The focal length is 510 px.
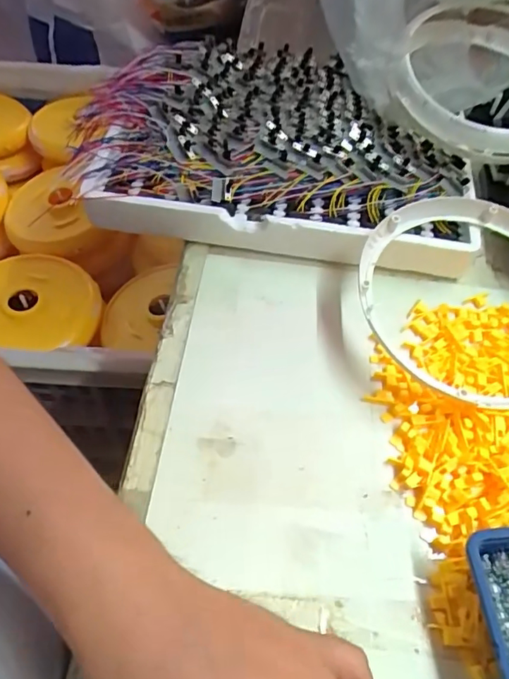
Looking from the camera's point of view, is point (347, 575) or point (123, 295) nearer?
point (347, 575)

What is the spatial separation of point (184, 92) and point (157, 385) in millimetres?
302

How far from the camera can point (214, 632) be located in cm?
20.9

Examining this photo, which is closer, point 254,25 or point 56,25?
point 254,25

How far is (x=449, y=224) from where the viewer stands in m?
0.446

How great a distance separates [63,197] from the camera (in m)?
0.750

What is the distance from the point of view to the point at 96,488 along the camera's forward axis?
264 millimetres

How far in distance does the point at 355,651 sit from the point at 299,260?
30.6 cm

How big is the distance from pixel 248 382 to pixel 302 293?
95 millimetres

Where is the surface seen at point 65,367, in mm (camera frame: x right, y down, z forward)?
(-206, 30, 558)

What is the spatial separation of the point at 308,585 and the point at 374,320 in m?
0.204

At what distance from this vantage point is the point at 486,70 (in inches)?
20.78

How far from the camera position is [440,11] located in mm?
526

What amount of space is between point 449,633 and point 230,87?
0.505 m

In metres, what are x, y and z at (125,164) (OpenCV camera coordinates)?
(-0.114, -0.155, 0.454)

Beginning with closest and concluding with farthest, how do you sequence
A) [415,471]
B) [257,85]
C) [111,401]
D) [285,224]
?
[415,471]
[285,224]
[257,85]
[111,401]

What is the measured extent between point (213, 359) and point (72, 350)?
24.1 centimetres

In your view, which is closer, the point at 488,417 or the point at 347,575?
the point at 347,575

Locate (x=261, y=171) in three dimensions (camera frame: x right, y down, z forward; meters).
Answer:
(0.007, -0.150, 0.458)

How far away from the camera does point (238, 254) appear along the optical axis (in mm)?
460

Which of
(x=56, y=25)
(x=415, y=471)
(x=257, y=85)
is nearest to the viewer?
(x=415, y=471)

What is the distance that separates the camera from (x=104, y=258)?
29.11 inches

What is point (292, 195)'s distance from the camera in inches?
17.99
